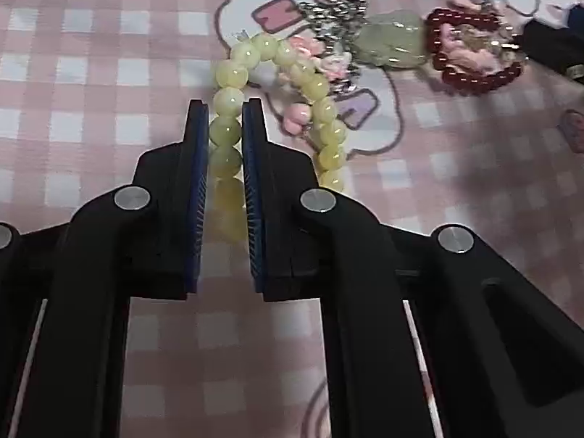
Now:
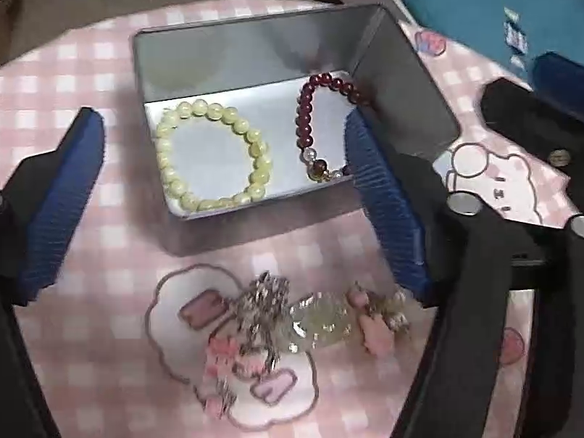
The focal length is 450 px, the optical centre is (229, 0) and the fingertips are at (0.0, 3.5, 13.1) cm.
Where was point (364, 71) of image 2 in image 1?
out of view
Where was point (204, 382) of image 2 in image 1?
[277, 88]
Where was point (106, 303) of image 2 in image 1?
out of view
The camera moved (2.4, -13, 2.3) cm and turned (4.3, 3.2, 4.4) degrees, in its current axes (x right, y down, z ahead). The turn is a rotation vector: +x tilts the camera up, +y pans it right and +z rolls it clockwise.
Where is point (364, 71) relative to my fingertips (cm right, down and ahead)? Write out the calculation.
Match in image 1: out of view, so can't triangulate
Depth ≈ 27.6 cm
Right of the camera ≈ 8.6 cm
Down from the camera ≈ 4.5 cm
Offset = (right, down, depth) − fingertips = (8.6, 4.5, 27.6) − (0.0, 3.5, 13.1) = (8.6, 1.0, 14.5) cm
Between the fingers? no
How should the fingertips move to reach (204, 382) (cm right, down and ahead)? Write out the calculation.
Match in image 1: (277, 88)
Lens distortion: too large to triangulate
Depth ≈ 15.2 cm
Right of the camera ≈ -1.1 cm
Down from the camera ≈ 17.7 cm
Offset = (right, down, depth) − fingertips = (-1.1, 17.7, 15.2) − (0.0, 3.5, 13.1) = (-1.1, 14.2, 2.1) cm
Between the fingers? no
